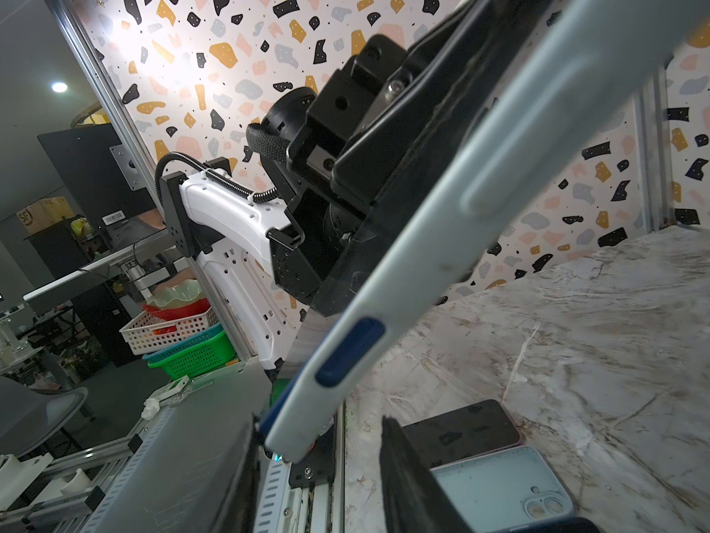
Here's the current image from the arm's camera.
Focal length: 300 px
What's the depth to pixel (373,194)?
117 mm
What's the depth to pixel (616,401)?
403 mm
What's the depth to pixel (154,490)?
503 mm
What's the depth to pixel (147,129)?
645 mm
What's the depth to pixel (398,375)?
562 mm
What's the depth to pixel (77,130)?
656 mm
